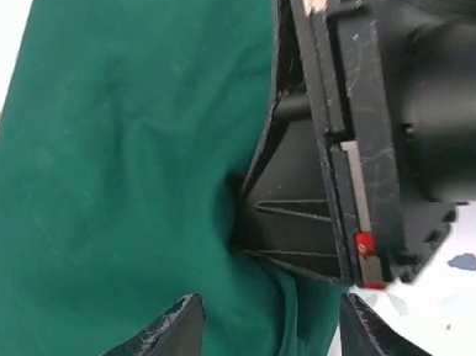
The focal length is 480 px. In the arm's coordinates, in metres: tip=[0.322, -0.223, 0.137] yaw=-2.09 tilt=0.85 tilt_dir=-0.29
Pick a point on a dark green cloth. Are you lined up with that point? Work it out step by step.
Dark green cloth: pixel (136, 106)
Going straight down, the gripper lands at: (336, 262)
Gap right in the image ≈ -0.079 m
Gap up in the image ≈ 0.074 m
Image right, in the arm's axes = (cos(yaw), sin(yaw)) = (cos(-2.09), sin(-2.09)) = (-0.496, -0.868)
Image up, in the arm's axes = (-sin(yaw), cos(yaw)) = (0.868, -0.496)
Move = gap right × image right + gap up × image up = -0.079 × (-0.496, -0.868) + 0.074 × (0.868, -0.496) = (0.103, 0.032) m
New position = tip + move = (0.322, -0.223) + (0.103, 0.032) = (0.425, -0.191) m
Distance to move = √(0.103² + 0.032²) = 0.108 m
Lined up (within 0.02 m)? 0.108 ≥ 0.02, so no
